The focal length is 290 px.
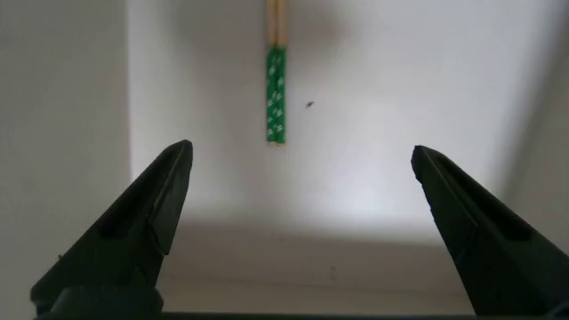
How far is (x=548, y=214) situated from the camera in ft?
0.713

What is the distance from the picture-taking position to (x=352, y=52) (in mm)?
229

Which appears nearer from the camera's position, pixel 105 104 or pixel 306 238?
pixel 105 104

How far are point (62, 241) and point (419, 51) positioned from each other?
280 millimetres

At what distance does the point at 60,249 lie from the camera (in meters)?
0.165

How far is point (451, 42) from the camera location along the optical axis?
227mm

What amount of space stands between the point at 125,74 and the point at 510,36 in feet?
0.984

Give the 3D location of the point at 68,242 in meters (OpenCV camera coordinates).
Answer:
(-0.128, 0.050, 0.171)

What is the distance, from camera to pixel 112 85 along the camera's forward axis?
0.200 meters

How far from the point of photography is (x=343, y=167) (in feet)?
0.854

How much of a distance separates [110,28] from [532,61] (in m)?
0.318

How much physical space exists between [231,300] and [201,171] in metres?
0.114

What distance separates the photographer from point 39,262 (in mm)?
153

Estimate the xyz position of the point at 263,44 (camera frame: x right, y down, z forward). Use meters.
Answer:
(-0.015, -0.089, 0.223)

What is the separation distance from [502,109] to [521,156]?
4.2 centimetres

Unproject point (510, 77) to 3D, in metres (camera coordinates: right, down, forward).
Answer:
(0.189, -0.067, 0.237)

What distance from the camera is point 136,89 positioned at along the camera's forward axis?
0.224 meters

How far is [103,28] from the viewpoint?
0.607 feet

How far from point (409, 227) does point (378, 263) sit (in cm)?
4.7
